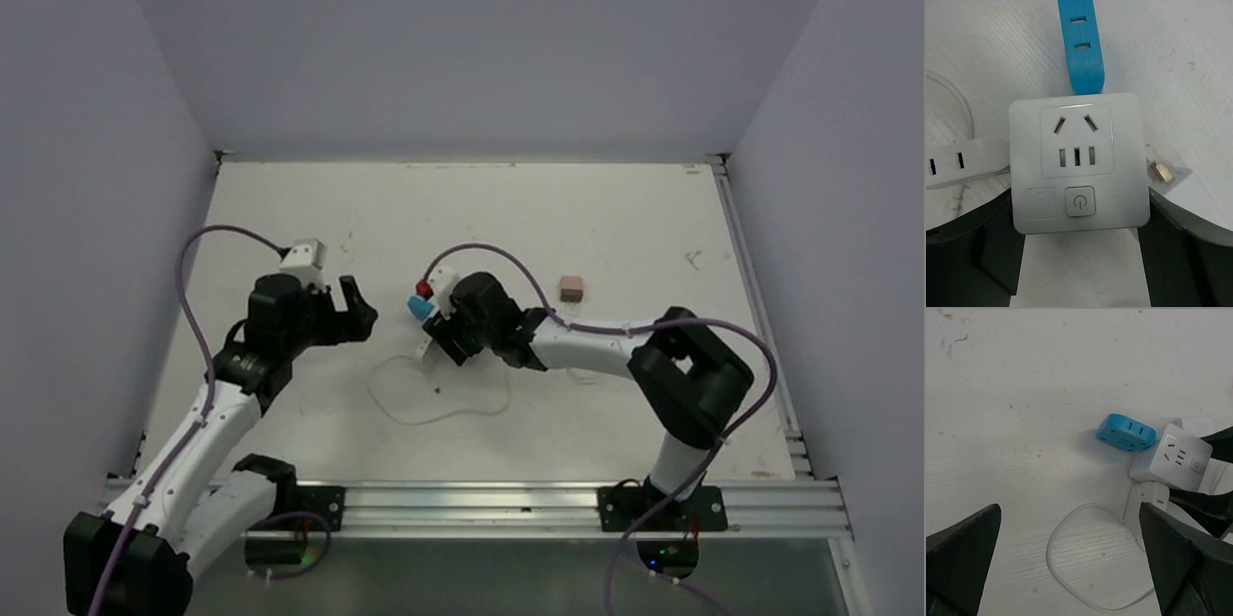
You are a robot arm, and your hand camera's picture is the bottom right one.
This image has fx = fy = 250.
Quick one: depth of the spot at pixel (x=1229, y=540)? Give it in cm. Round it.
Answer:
36 cm
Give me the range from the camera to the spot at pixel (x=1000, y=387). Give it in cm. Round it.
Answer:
28 cm
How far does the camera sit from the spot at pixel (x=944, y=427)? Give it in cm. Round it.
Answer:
26 cm
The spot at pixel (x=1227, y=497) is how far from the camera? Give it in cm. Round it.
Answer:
19 cm
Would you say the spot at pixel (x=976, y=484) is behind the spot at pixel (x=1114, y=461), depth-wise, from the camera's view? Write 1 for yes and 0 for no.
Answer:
0
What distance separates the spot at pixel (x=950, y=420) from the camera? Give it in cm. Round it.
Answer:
26 cm
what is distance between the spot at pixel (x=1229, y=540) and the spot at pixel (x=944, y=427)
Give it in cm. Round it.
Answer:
40 cm
